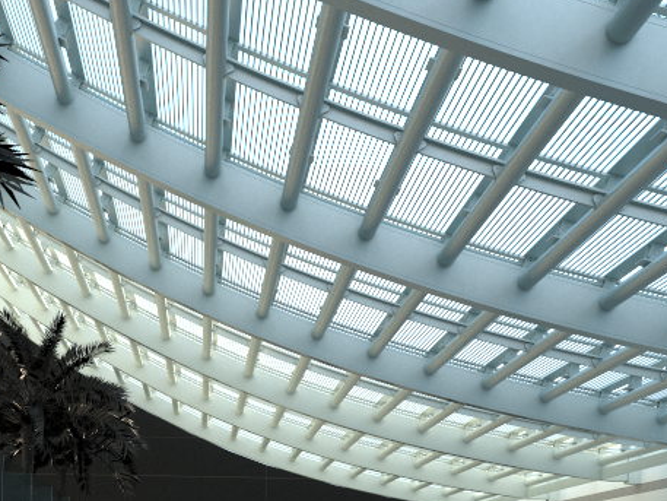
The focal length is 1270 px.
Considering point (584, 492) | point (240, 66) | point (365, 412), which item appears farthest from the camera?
point (584, 492)

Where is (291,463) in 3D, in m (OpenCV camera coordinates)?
(-1.23, 6.40, 38.48)

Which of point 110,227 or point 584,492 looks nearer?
point 110,227

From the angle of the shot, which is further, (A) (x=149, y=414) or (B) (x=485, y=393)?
(A) (x=149, y=414)

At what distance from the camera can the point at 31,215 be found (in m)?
21.0

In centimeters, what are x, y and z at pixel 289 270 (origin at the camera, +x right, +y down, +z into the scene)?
(-61, 29, 1816)

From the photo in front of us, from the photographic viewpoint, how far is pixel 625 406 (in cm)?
2117

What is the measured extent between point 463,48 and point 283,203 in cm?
587

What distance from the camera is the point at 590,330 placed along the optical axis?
15.1m

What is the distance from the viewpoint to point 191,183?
15048 millimetres

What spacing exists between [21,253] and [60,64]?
13508mm

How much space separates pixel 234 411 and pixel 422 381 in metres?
12.5

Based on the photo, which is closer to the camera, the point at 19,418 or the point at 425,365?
the point at 425,365

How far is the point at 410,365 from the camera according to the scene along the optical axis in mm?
20988

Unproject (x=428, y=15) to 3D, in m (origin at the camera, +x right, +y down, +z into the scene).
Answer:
(0.61, -1.53, 9.17)

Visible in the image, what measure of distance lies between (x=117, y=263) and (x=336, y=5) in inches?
482

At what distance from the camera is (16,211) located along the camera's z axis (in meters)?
21.0

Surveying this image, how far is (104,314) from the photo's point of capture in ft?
87.9

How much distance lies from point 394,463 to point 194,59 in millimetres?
21845

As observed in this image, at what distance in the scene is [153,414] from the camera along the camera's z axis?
38529mm

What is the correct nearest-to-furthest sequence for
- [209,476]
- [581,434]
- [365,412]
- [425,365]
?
[425,365], [581,434], [365,412], [209,476]

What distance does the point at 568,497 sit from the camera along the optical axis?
1262 inches

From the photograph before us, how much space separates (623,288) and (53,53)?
658cm
